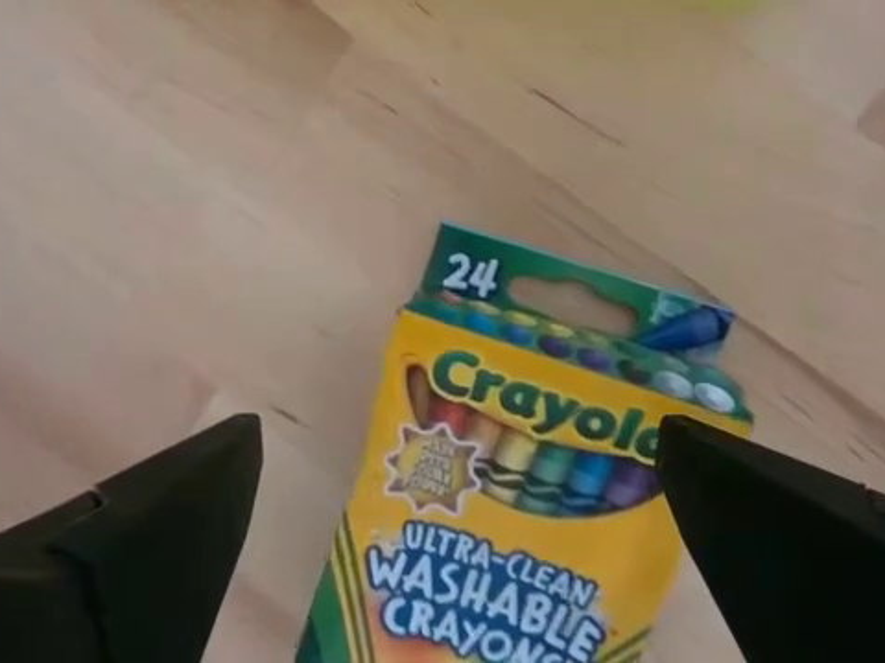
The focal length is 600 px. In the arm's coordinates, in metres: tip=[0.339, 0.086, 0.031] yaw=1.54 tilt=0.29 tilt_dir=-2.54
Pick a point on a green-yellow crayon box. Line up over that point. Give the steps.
Green-yellow crayon box: pixel (502, 560)
Going straight down, the gripper lands at: (475, 413)
Error right in the image ≈ 0.006 m
Error up in the image ≈ -0.035 m
Image right, in the arm's axes = (cos(yaw), sin(yaw)) = (cos(1.54), sin(1.54)) = (0.031, 1.000)
Image up, in the arm's axes = (-sin(yaw), cos(yaw)) = (-1.000, 0.031)
Move = error right × image right + error up × image up = 0.006 × (0.031, 1.000) + (-0.035) × (-1.000, 0.031) = (0.035, 0.005) m
New position = tip + move = (0.339, 0.086) + (0.035, 0.005) = (0.374, 0.091) m
Distance to move = √(0.035² + 0.005²) = 0.035 m
Lined up to begin with (within 0.02 m)? 0.035 ≥ 0.02, so no
